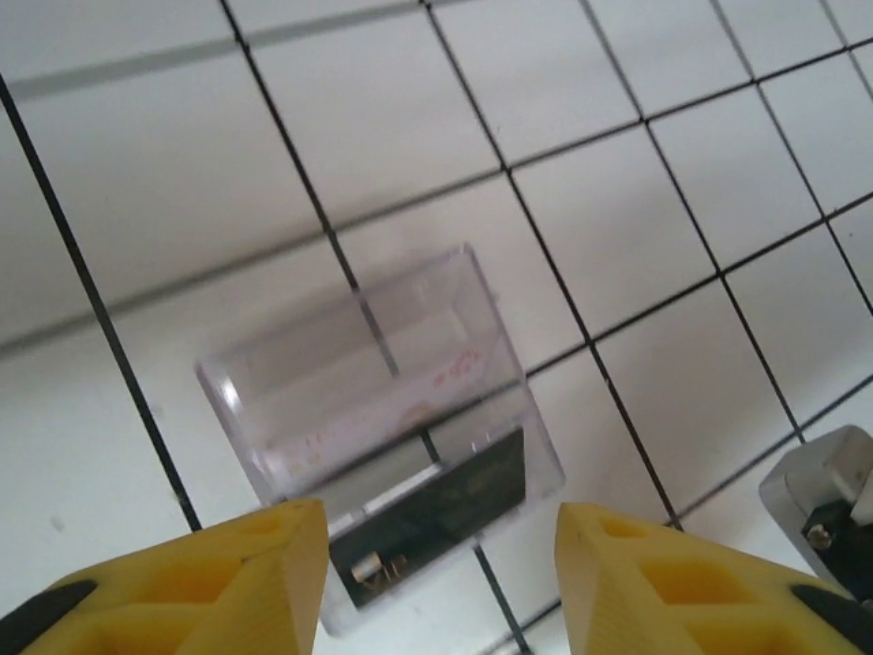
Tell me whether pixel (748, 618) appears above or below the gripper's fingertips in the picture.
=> Pixel (748, 618) appears below the gripper's fingertips in the picture.
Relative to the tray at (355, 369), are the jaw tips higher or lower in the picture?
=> In the picture, the jaw tips appear lower than the tray at (355, 369).
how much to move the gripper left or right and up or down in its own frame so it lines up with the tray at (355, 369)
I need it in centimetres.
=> In the tool frame, pointing the fingers straight at the tray at (355, 369) calls for a shift of 3.7 centimetres to the left and 5.0 centimetres down.
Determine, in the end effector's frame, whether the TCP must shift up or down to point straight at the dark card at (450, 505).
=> In gripper coordinates, pointing straight at the dark card at (450, 505) requires the gripper to move down.
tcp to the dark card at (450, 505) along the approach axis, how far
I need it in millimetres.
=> Estimated 90 millimetres.
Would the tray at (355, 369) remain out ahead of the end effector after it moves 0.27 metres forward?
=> No
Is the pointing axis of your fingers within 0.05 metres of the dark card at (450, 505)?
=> No
